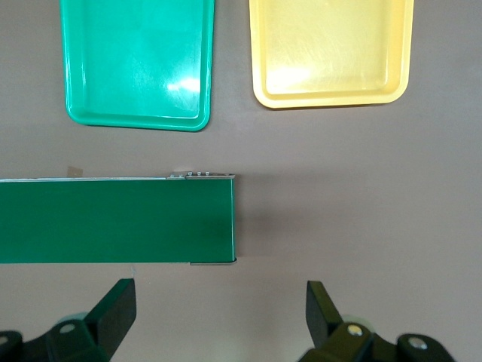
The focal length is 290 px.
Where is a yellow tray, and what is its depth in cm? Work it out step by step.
Location: (321, 53)
Endpoints: (251, 53), (409, 53)
Apparent span = 409 − 251 = 158 px
Physical span ≈ 26.6 cm
Distance = focal length × physical span / apparent span = 290 × 26.6 / 158 = 48.8 cm
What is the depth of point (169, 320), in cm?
62.0
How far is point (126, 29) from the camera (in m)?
0.506
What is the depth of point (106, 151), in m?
0.548
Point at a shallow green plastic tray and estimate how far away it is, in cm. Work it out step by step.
Location: (138, 54)
Endpoints: (64, 65), (211, 65)
Apparent span = 211 − 64 = 147 px
Physical span ≈ 25.3 cm
Distance = focal length × physical span / apparent span = 290 × 25.3 / 147 = 49.9 cm
